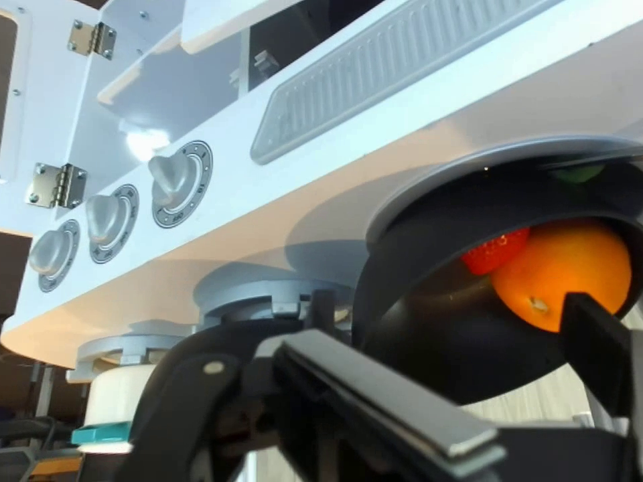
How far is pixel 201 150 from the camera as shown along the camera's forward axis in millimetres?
310

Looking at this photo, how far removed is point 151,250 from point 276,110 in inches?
4.58

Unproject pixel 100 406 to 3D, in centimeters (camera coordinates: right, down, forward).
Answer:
(-17.4, 13.1, 40.2)

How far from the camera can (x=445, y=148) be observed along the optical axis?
21.1 cm

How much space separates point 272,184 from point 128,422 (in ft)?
0.791

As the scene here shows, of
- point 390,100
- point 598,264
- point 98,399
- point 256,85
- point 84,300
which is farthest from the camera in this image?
point 98,399

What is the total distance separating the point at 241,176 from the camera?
27.2 cm

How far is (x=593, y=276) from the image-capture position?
247 mm

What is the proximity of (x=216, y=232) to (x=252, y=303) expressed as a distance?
79 millimetres

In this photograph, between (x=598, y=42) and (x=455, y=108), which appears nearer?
(x=598, y=42)

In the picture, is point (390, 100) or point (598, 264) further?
point (598, 264)

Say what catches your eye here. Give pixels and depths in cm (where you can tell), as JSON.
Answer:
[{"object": "strawberry", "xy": [495, 250]}, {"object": "black bowl", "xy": [435, 327]}, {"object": "sink", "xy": [418, 198], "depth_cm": 24.3}]

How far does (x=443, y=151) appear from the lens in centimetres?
21.3

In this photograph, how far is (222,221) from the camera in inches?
10.58

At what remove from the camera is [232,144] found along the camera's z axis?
290 mm

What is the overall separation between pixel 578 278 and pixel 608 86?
108 millimetres

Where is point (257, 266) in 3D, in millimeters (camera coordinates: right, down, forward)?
(-40, 16, 311)

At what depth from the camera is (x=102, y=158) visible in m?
0.510
